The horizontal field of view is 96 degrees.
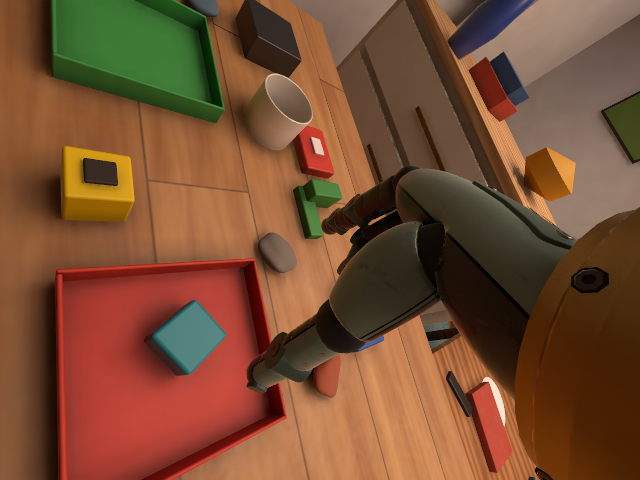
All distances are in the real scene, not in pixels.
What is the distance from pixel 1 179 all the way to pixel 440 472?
68.3 centimetres

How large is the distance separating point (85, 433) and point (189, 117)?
1.206 feet

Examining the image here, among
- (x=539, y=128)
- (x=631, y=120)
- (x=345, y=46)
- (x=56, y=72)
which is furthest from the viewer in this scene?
(x=539, y=128)

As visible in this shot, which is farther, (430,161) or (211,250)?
(430,161)

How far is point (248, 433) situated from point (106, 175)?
273 mm

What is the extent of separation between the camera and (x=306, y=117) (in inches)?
18.92

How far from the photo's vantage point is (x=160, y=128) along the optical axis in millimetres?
366

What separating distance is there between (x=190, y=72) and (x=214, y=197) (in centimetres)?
20.3

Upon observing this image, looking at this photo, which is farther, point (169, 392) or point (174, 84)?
point (174, 84)

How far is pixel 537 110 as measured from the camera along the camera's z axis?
3155 millimetres

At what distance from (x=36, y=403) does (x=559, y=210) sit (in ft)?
12.944

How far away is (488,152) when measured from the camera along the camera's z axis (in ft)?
3.587

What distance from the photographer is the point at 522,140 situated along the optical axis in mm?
3256

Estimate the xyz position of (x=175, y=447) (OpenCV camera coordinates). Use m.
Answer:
(-0.129, 0.186, 0.257)

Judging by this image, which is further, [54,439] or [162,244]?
[162,244]

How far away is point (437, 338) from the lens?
6.134ft

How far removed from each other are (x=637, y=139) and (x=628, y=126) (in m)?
0.145

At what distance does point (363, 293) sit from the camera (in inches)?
3.19

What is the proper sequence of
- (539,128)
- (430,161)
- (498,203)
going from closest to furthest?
(498,203) < (430,161) < (539,128)

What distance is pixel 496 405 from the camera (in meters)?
1.291

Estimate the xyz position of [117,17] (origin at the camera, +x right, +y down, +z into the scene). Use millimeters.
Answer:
(-266, -292, 378)

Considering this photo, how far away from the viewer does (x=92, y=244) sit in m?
0.275

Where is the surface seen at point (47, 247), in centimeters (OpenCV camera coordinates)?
(-24.0, 0.7, 25.3)
